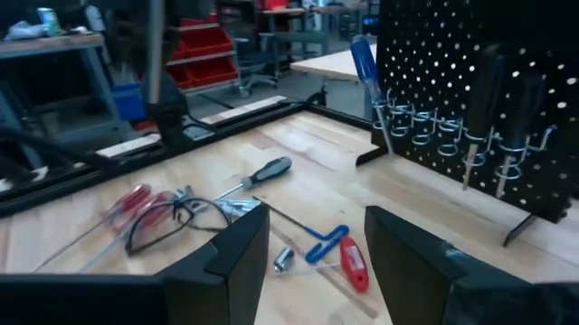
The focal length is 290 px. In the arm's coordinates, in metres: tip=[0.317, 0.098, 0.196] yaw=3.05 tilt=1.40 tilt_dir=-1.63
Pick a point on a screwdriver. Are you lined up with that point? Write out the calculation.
Screwdriver: at (491, 63)
Where the gripper would land, going straight down: below the picture
Offset right in the picture: about 0.205 m
Offset up in the picture: about 0.242 m
Picture right, in the arm's axes = (cos(yaw), sin(yaw)) = (cos(3.05), sin(3.05)) = (-0.996, 0.091)
Picture up, in the arm's axes = (-sin(yaw), cos(yaw)) = (-0.091, -0.996)
Move = offset right * picture right + offset up * picture up = 0.205 * (-0.996, 0.091) + 0.242 * (-0.091, -0.996) = (-0.226, -0.222) m
Goal = tip + move = (0.317, 0.098) + (-0.226, -0.222) = (0.091, -0.124) m
Length of the move = sqrt((-0.226)^2 + (-0.222)^2) = 0.317 m
Lined up (within 0.02 m)? 0.317 >= 0.02, so no
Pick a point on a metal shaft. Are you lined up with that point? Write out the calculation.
Metal shaft: at (473, 147)
Where the gripper would land, going straight down: below the picture
Offset right in the picture: about 0.201 m
Offset up in the picture: about 0.241 m
Picture right, in the arm's axes = (cos(yaw), sin(yaw)) = (cos(3.05), sin(3.05)) = (-0.996, 0.091)
Picture up, in the arm's axes = (-sin(yaw), cos(yaw)) = (-0.091, -0.996)
Move = offset right * picture right + offset up * picture up = 0.201 * (-0.996, 0.091) + 0.241 * (-0.091, -0.996) = (-0.222, -0.222) m
Goal = tip + move = (0.317, 0.098) + (-0.222, -0.222) = (0.095, -0.124) m
Length of the move = sqrt((-0.222)^2 + (-0.222)^2) = 0.314 m
Lined up (within 0.02 m)? 0.314 >= 0.02, so no
